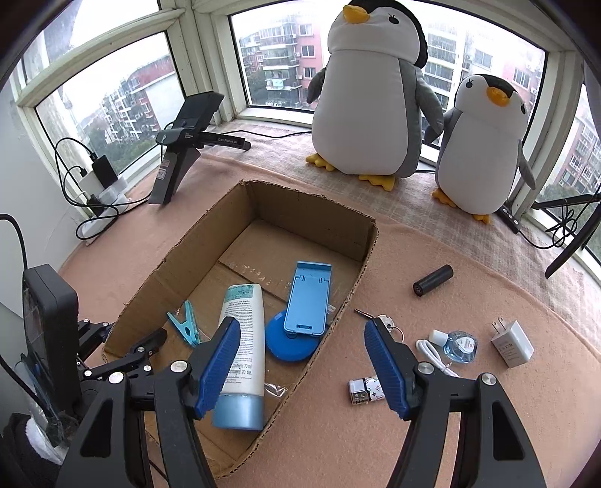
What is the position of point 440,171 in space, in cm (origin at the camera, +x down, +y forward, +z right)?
(-12.5, 26.5, 19.4)

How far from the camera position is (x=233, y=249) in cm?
26.3

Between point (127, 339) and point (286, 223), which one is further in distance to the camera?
point (286, 223)

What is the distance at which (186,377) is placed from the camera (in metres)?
0.068

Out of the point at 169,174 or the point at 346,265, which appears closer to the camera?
the point at 346,265

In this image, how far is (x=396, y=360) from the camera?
0.254ft

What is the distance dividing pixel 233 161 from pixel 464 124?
0.376 metres

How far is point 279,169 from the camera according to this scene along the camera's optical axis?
13.99 inches

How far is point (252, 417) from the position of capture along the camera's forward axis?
0.139 meters

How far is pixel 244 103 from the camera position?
484 mm

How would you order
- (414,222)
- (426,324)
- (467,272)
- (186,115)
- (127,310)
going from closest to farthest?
(127,310), (426,324), (467,272), (414,222), (186,115)

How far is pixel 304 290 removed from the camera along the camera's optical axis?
0.213 meters

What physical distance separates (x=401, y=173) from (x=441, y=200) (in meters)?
0.071

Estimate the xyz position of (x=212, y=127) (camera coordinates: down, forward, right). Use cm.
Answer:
(-34.6, 50.0, -23.0)

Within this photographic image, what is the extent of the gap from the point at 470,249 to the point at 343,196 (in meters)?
0.187

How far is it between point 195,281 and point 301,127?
38.4 centimetres

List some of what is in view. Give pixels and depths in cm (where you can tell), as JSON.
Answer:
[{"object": "lighter", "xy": [366, 390], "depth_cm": 16.6}, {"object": "phone stand", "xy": [308, 297], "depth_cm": 20.8}, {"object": "box", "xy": [312, 214], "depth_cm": 23.3}, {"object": "tripod leg", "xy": [574, 244]}, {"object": "black stand", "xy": [180, 150], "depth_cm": 31.8}]

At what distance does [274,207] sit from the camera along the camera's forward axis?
0.256 meters
